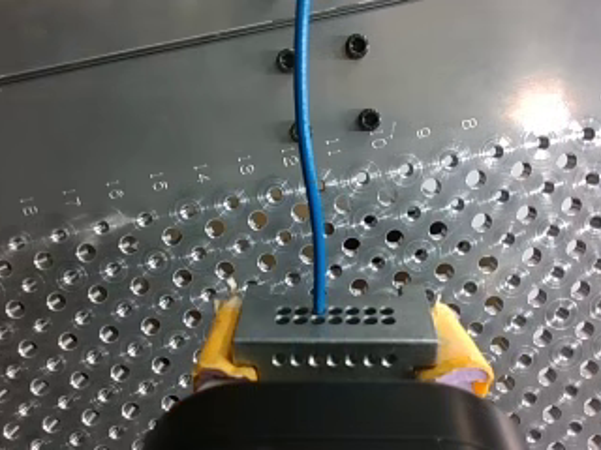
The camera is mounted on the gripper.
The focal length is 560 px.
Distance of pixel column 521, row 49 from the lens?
The depth is 240 mm.

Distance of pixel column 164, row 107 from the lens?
The depth is 252 mm.

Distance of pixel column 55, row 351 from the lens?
The depth is 274 mm.

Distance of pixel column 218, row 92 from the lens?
The depth is 249 mm.

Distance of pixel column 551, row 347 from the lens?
The depth is 263 mm.

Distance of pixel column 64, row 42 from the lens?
The depth is 249 mm.

